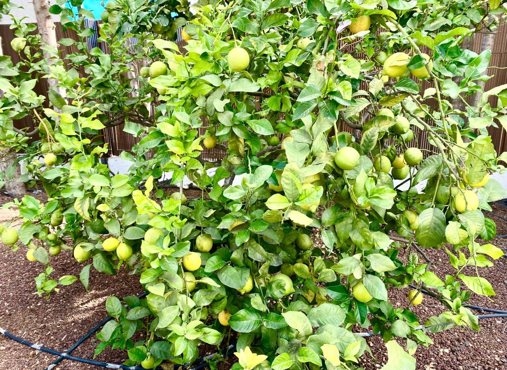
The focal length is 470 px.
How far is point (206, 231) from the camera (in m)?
1.255
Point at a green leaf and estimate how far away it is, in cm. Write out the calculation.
Location: (245, 321)
Endpoints: (228, 323), (261, 318)
Apparent span = √((261 - 228)² + (323 - 318)²) = 33 px
True span ≈ 7.8 cm
Depth = focal length · true span / apparent span = 470 · 7.8 / 33 = 111.1 cm
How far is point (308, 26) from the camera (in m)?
1.062
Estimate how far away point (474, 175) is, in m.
0.968
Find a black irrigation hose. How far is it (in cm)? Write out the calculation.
Location: (85, 338)
Endpoints: (45, 369), (145, 292)
Apparent span = √((145 - 45)² + (369 - 292)²) = 126 px
True span ≈ 48.2 cm
Depth = focal length · true span / apparent span = 470 · 48.2 / 126 = 179.8 cm
